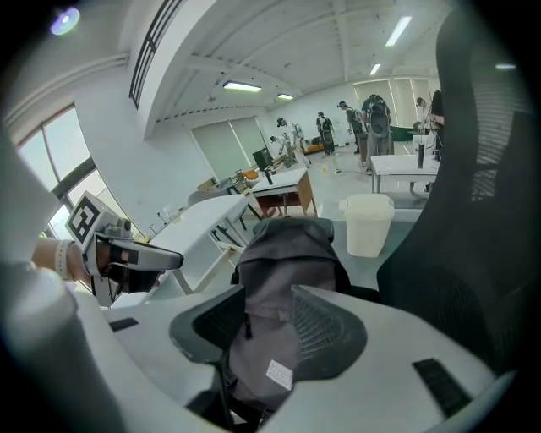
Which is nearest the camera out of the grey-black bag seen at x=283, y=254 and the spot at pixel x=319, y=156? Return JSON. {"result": "grey-black bag seen at x=283, y=254"}
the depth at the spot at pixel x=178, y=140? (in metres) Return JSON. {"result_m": 2.418}
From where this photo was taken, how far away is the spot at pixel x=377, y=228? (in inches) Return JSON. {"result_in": 23.1}
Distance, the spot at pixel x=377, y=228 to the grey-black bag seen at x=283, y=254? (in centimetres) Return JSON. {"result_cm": 66.5}
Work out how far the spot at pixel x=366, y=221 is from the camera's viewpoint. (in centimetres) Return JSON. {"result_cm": 60.6}
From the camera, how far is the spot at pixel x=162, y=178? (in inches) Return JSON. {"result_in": 88.7}
